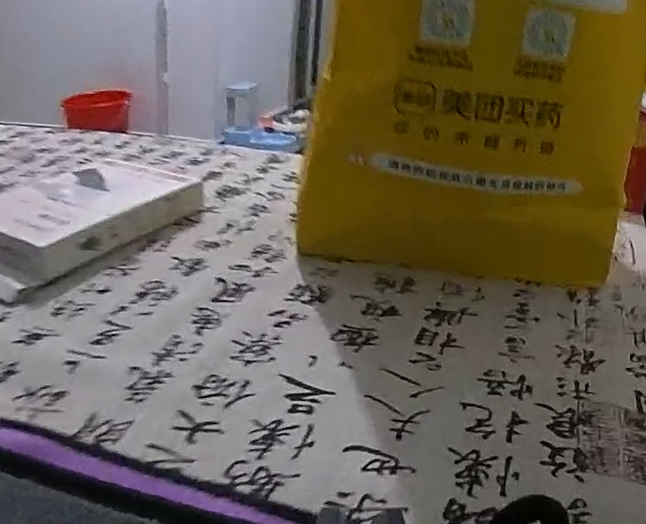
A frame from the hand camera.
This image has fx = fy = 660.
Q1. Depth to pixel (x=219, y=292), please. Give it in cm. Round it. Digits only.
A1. 33

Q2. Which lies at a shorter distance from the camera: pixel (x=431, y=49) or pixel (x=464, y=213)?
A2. pixel (x=431, y=49)

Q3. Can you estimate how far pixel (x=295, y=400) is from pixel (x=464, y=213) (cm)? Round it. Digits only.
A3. 14

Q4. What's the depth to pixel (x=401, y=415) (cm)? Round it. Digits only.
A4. 25

